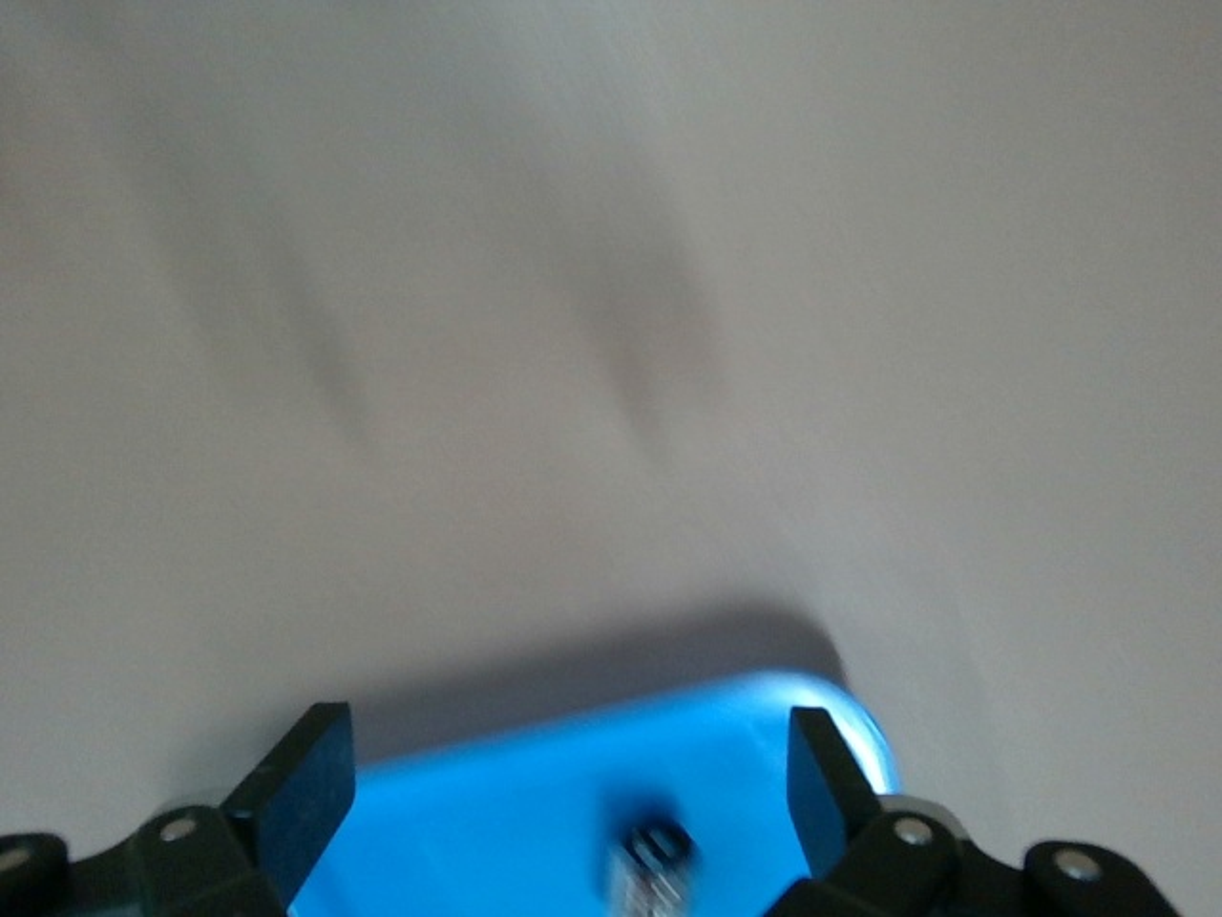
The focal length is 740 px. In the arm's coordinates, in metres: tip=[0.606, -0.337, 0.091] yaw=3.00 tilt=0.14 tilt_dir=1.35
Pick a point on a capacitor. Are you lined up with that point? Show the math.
Capacitor: pixel (657, 858)
Spot straight below the gripper: (590, 580)
Offset right in the picture ≈ 0.022 m
Offset up in the picture ≈ -0.099 m
Picture right, in the arm's axes = (cos(yaw), sin(yaw)) = (cos(3.00), sin(3.00)) = (-0.990, 0.141)
Picture up, in the arm's axes = (-sin(yaw), cos(yaw)) = (-0.141, -0.990)
Move = offset right × picture right + offset up × picture up = 0.022 × (-0.990, 0.141) + (-0.099) × (-0.141, -0.990) = (-0.008, 0.101) m
New position = tip + move = (0.606, -0.337) + (-0.008, 0.101) = (0.598, -0.236) m
Length of the move = √((-0.008)² + 0.101²) = 0.101 m
Lined up (within 0.02 m)? 0.101 ≥ 0.02, so no
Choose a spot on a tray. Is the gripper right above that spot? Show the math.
Tray: pixel (476, 830)
Spot straight below the gripper: (590, 580)
Offset right in the picture ≈ -0.047 m
Offset up in the picture ≈ -0.101 m
Picture right, in the arm's axes = (cos(yaw), sin(yaw)) = (cos(3.00), sin(3.00)) = (-0.990, 0.141)
Picture up, in the arm's axes = (-sin(yaw), cos(yaw)) = (-0.141, -0.990)
Move = offset right × picture right + offset up × picture up = -0.047 × (-0.990, 0.141) + (-0.101) × (-0.141, -0.990) = (0.061, 0.093) m
New position = tip + move = (0.606, -0.337) + (0.061, 0.093) = (0.667, -0.244) m
Length of the move = √(0.061² + 0.093²) = 0.111 m
Lined up (within 0.02 m)? 0.111 ≥ 0.02, so no
